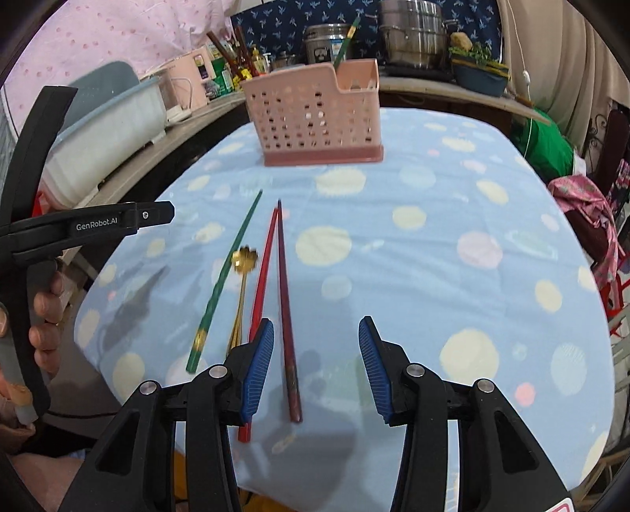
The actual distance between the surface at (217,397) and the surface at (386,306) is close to 142 mm.
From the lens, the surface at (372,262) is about 208 mm away.
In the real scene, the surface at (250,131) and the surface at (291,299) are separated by 506 mm, point to point.
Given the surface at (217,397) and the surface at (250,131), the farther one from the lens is the surface at (250,131).
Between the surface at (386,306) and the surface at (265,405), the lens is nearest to the surface at (265,405).
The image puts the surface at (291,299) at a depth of 198 mm.
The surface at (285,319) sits 185 mm from the camera.
